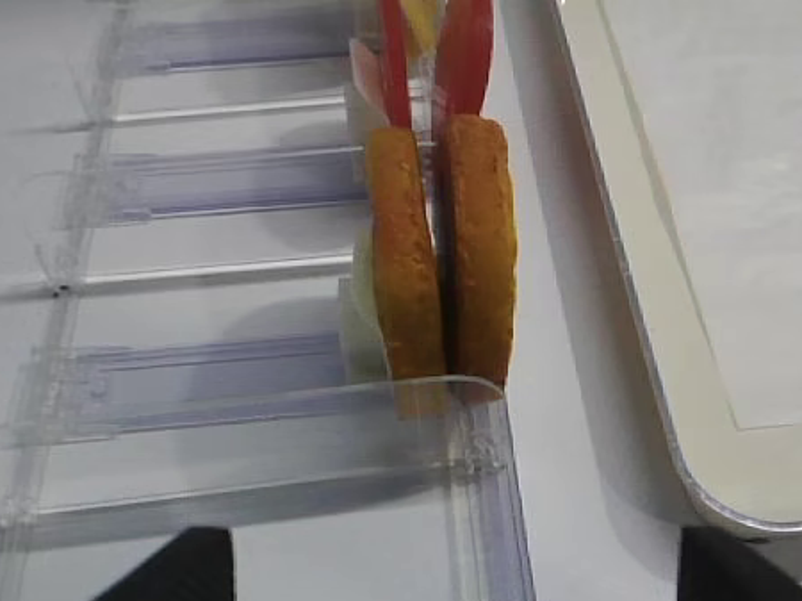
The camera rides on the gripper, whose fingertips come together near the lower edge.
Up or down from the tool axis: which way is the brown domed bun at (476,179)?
Up
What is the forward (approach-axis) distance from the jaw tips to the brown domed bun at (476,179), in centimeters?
About 16.4 cm
